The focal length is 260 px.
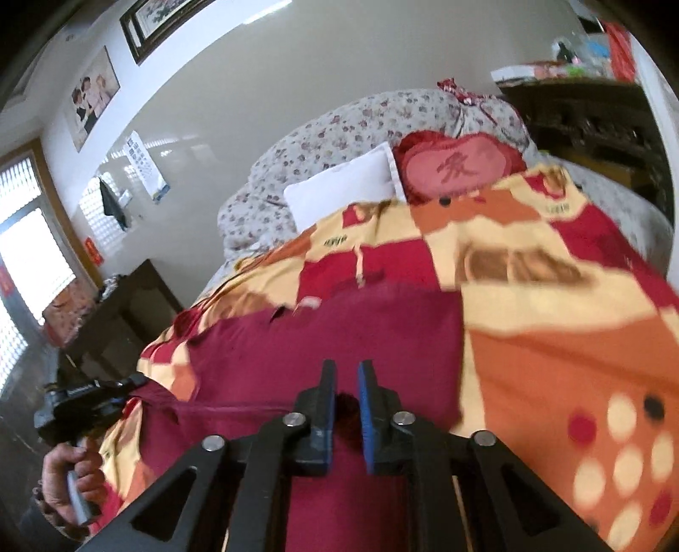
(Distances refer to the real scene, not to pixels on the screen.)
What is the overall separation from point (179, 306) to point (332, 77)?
6.084 feet

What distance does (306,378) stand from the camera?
270mm

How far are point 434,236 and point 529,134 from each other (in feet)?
2.580

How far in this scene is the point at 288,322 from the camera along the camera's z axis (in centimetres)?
34.5

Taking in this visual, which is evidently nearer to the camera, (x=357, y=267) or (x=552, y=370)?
(x=552, y=370)

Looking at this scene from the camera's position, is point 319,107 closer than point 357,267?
No

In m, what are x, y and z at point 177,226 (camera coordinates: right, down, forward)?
(-1.030, -0.464, 1.356)

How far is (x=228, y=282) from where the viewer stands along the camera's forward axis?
1.874 ft

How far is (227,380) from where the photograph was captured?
33.2cm

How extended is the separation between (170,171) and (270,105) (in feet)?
2.311

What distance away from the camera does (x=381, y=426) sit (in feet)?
0.243

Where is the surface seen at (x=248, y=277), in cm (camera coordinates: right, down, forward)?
(-20.4, -4.9, 54.7)

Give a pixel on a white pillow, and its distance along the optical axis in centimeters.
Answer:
[344, 187], 79.2 centimeters

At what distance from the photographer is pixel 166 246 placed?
1.450 metres

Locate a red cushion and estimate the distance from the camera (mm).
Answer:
(458, 166), 648 mm

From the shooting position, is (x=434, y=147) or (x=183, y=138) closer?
(x=434, y=147)

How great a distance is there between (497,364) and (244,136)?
1.345 m

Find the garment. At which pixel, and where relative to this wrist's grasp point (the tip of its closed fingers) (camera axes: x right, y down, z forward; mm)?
[340, 327], offset (-3, -6, 159)

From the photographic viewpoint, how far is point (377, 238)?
49.6 cm

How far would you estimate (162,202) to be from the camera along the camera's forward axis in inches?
49.61
